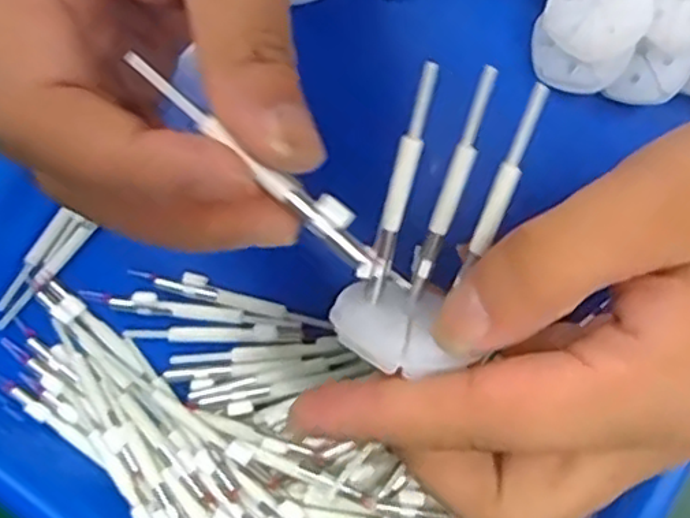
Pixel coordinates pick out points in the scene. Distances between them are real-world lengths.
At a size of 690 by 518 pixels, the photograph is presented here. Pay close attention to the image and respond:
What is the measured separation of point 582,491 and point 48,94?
152 mm

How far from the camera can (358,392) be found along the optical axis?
19.4 centimetres

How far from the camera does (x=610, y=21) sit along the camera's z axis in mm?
251

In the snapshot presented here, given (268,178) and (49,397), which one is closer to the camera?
(268,178)

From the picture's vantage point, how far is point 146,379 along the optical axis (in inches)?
11.35

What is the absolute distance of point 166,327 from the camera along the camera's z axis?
0.954 ft

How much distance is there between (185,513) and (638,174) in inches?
7.04

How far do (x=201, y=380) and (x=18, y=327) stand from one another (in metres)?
0.072

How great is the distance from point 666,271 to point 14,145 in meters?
0.144

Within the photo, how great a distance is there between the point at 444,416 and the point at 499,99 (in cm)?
14.4

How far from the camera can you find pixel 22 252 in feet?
0.990

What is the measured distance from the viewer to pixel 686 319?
16.8 cm

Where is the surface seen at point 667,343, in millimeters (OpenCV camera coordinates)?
(72, 19, 169)

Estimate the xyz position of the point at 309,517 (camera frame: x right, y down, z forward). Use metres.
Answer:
(-0.010, 0.080, 0.261)

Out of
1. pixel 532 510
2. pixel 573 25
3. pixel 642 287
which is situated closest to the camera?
pixel 642 287

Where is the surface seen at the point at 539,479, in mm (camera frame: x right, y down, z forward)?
(49, 54, 196)

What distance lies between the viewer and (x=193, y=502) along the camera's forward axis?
267 millimetres

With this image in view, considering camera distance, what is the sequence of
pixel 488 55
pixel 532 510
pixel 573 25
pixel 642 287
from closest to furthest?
pixel 642 287, pixel 532 510, pixel 573 25, pixel 488 55

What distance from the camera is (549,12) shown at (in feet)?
0.867

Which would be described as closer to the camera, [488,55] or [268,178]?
[268,178]

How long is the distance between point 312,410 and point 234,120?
0.075 metres

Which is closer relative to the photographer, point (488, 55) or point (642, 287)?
point (642, 287)

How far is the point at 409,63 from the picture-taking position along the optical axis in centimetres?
29.2
